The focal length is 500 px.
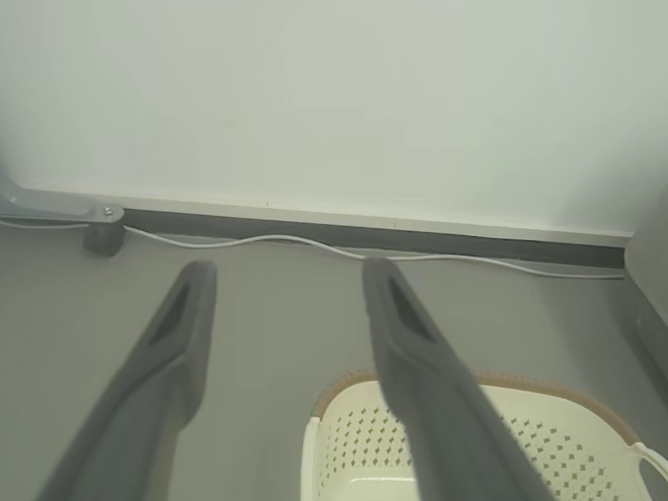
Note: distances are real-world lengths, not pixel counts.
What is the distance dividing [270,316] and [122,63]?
1.276ft

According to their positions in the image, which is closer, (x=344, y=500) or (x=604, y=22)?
(x=344, y=500)

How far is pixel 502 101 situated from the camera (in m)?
0.67

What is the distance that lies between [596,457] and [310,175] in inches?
19.06

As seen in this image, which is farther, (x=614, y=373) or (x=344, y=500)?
(x=614, y=373)

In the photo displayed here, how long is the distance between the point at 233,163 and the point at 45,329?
0.34 m

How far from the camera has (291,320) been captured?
0.69 meters

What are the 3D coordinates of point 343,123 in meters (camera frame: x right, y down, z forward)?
(0.013, -0.178, 0.683)

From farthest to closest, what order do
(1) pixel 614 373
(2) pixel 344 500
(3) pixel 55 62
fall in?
(1) pixel 614 373 → (3) pixel 55 62 → (2) pixel 344 500

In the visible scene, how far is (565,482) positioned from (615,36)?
0.51 metres

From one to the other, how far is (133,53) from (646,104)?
2.252ft

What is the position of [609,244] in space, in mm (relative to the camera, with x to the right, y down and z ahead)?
(447, -11, 841)

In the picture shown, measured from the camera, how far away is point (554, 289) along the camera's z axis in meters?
0.80

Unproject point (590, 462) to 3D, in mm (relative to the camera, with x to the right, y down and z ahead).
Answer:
(232, 192, 483)

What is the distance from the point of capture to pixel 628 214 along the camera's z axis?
0.82m

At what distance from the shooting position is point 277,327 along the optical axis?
678mm

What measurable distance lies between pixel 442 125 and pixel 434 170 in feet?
0.26

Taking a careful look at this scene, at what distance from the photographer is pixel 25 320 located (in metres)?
0.63

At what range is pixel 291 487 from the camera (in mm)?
527

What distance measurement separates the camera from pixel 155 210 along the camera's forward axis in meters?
0.76

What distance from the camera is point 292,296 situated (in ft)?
2.37

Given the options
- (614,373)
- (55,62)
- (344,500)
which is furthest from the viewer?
(614,373)

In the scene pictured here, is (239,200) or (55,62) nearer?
(55,62)
